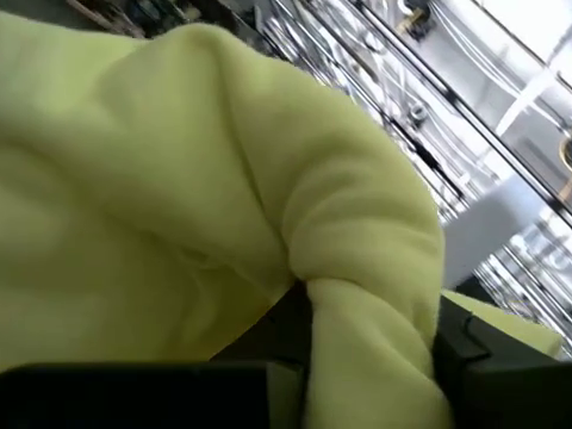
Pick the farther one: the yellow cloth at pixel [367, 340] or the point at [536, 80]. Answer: point at [536, 80]
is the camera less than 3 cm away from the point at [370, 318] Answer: No.
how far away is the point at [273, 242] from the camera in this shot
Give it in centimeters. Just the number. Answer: 9.2
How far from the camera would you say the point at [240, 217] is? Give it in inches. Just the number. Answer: 3.5
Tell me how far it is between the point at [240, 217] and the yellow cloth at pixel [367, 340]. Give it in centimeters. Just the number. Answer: 4.2
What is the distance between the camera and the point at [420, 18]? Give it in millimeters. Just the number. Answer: 3510
